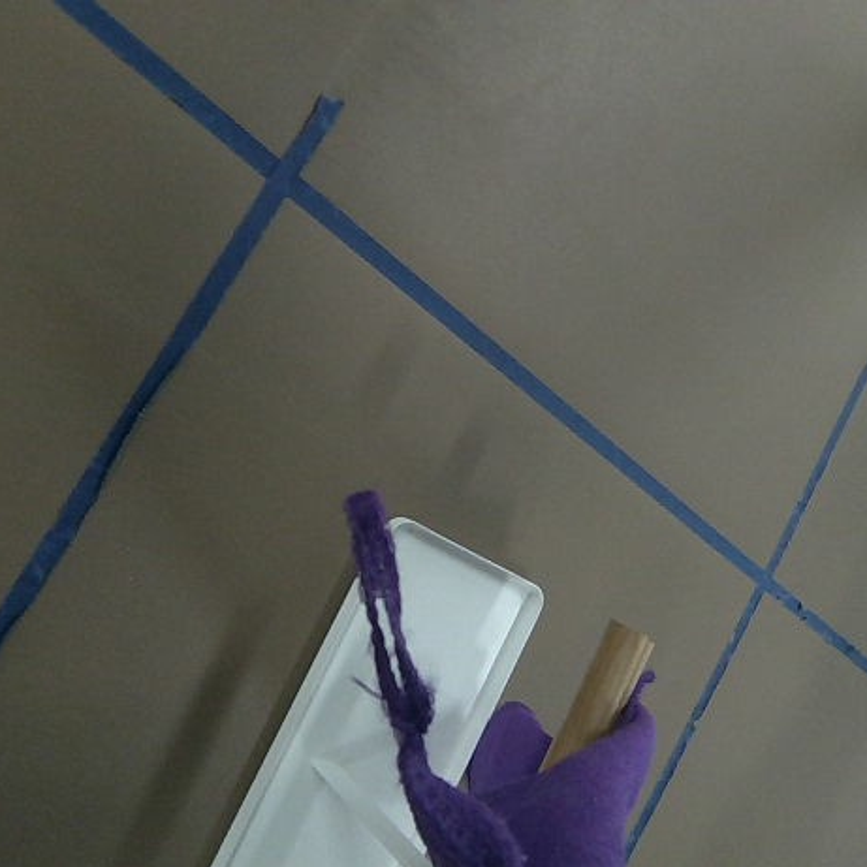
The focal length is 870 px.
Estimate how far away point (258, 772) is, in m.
0.399
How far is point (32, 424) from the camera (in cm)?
32.4
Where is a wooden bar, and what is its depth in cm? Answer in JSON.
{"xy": [606, 677], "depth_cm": 31.9}
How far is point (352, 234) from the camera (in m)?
0.378
